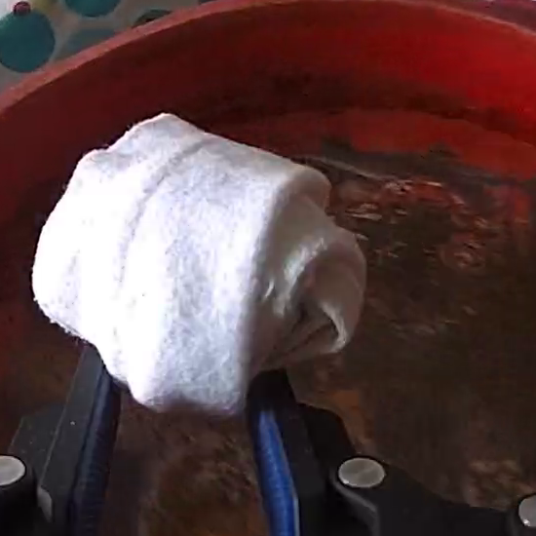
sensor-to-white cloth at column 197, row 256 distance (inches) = 3.8
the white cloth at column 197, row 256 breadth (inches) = 2.4
